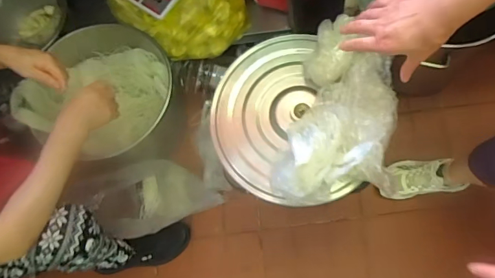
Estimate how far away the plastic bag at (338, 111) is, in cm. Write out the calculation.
Edge pixels: (339, 16), (328, 200)
Real size ≈ 35.3 cm
Apparent size = sqrt((339 - 328)^2 + (200 - 16)^2) = 184 px
Focal length ≈ 410 px
Depth = focal length * real size / apparent size = 410 * 35.3 / 184 = 78.7 cm
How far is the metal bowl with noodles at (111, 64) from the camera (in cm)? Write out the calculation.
Edge pixels: (9, 97), (171, 97)
Real size ≈ 40.1 cm
Apparent size = 171 - 9 = 162 px
Depth = focal length * real size / apparent size = 410 * 40.1 / 162 = 101.5 cm
